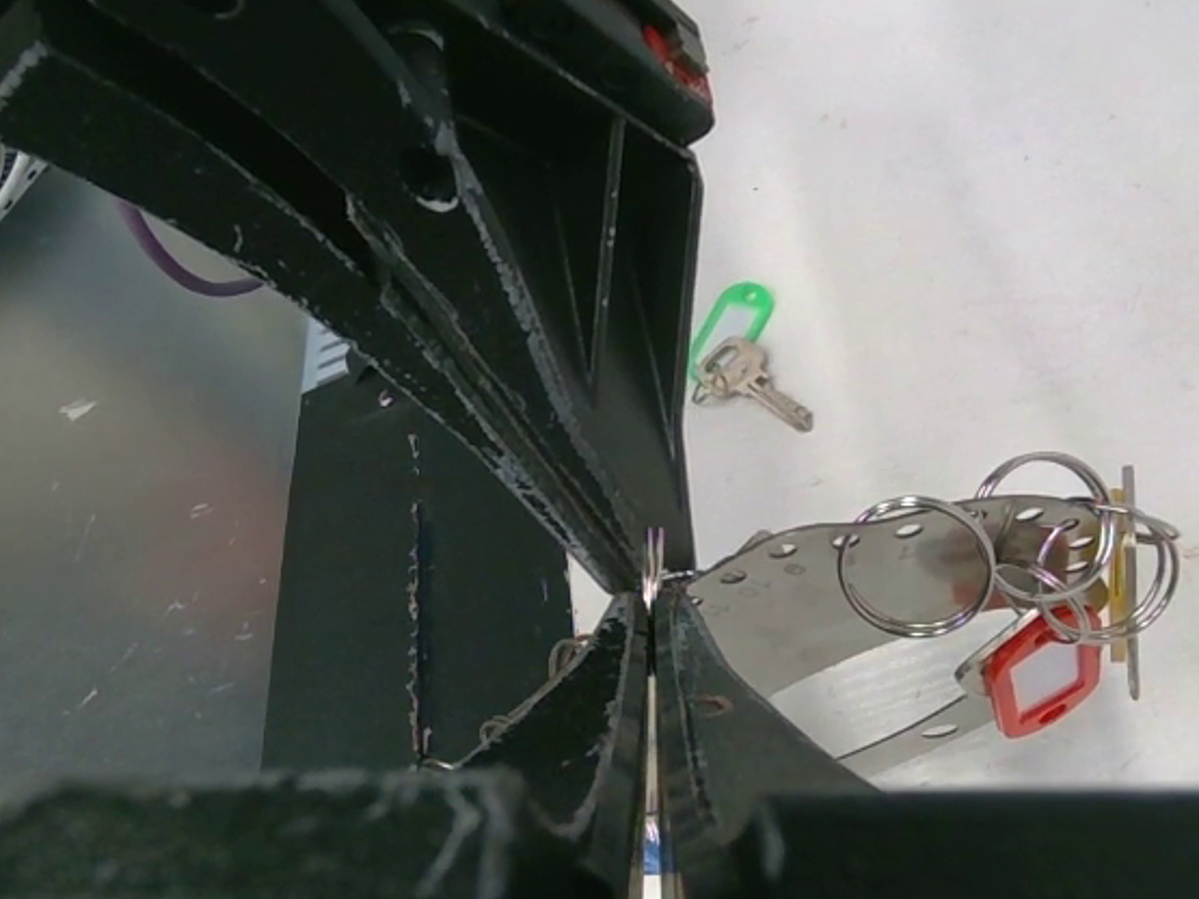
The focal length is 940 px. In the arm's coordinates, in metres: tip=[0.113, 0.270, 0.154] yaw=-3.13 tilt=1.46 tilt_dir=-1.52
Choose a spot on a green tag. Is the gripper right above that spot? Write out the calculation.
Green tag: at (746, 303)
Spot straight below the gripper: (837, 818)
Gap right in the picture ≈ -0.015 m
Gap up in the picture ≈ 0.197 m
Picture right, in the arm's axes = (cos(yaw), sin(yaw)) = (cos(-3.13), sin(-3.13)) = (-1.000, -0.012)
Picture up, in the arm's axes = (-sin(yaw), cos(yaw)) = (0.012, -1.000)
Move = gap right * picture right + gap up * picture up = -0.015 * (-1.000, -0.012) + 0.197 * (0.012, -1.000) = (0.017, -0.197) m
New position = tip + move = (0.113, 0.270) + (0.017, -0.197) = (0.130, 0.073) m
Length of the move = sqrt(0.017^2 + (-0.197)^2) = 0.198 m
Lined up (within 0.02 m)? 0.198 >= 0.02, so no
